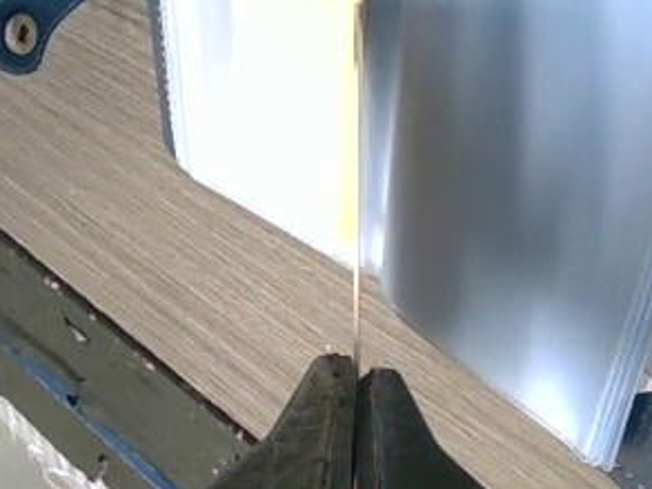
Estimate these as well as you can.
Input: Compute the depth of point (107, 130) in camera coordinates. Report lengths in inches. Just the number.
Output: 11.1
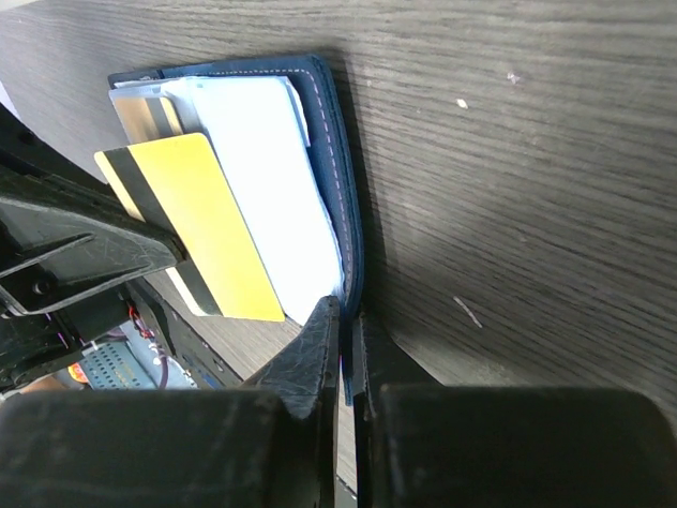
Input: Compute the depth of point (512, 134) in camera coordinates. Report lengths in inches. Just the number.
Output: 3.2
